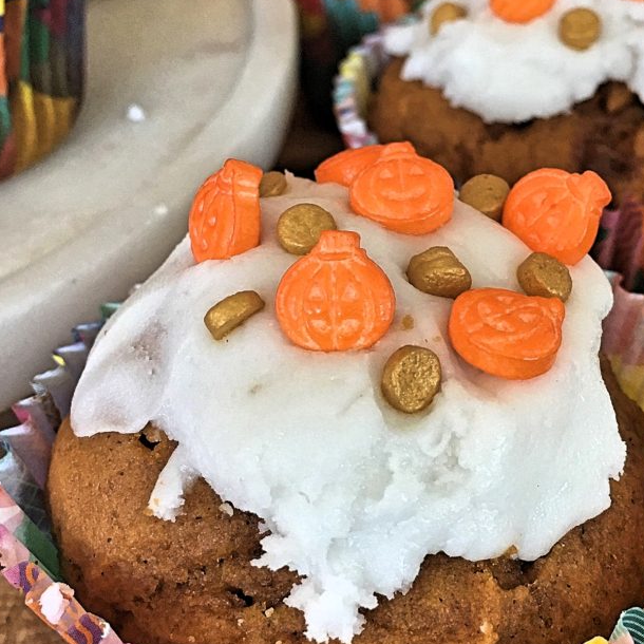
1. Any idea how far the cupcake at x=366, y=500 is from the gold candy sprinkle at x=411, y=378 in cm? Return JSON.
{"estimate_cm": 1.2}
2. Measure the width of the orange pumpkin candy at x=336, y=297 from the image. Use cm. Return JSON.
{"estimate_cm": 1.1}
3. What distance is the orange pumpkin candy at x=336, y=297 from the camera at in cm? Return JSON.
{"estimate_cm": 15.1}
